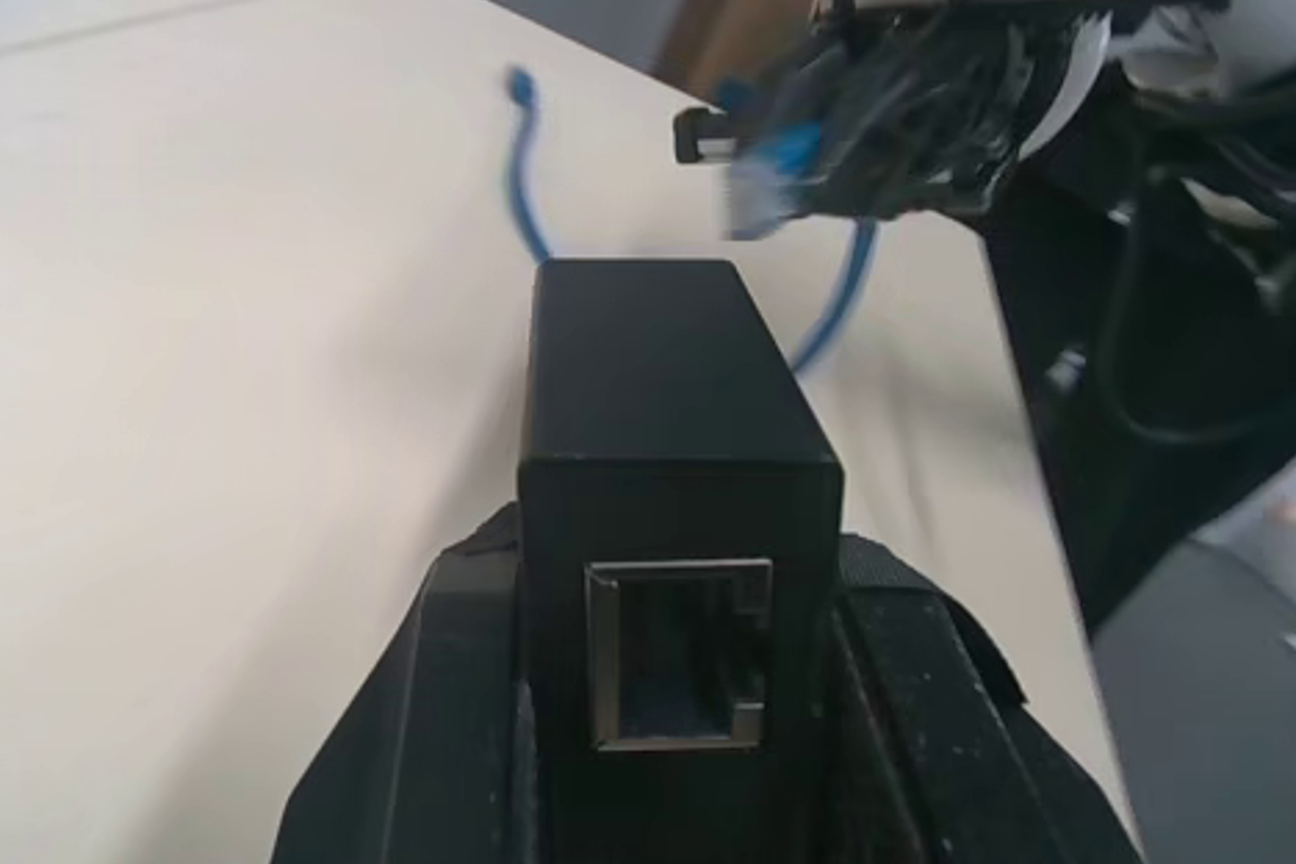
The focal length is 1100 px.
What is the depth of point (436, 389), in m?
0.28
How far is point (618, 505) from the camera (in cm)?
6.9
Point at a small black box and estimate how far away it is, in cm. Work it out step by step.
Location: (679, 480)
Edge pixels: (530, 682), (818, 682)
Span in the image = 818 − 530 = 288 px
Actual span ≈ 1.9 cm
Distance = focal length × actual span / span in the image = 1100 × 1.9 / 288 = 7.3 cm
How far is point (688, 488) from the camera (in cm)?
6.9
